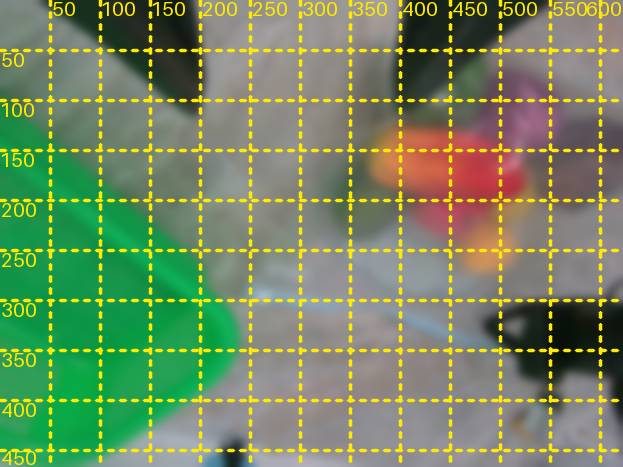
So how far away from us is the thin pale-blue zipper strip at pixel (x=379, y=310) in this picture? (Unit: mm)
442
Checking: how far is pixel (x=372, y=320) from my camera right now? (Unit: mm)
449
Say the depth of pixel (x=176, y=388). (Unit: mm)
339
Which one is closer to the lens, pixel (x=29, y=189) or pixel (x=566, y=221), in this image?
pixel (x=29, y=189)
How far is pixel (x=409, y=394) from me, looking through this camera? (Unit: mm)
525
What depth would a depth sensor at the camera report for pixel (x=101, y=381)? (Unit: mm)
412
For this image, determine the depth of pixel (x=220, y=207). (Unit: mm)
356
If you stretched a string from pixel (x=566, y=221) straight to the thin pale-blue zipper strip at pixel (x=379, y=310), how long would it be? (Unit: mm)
225
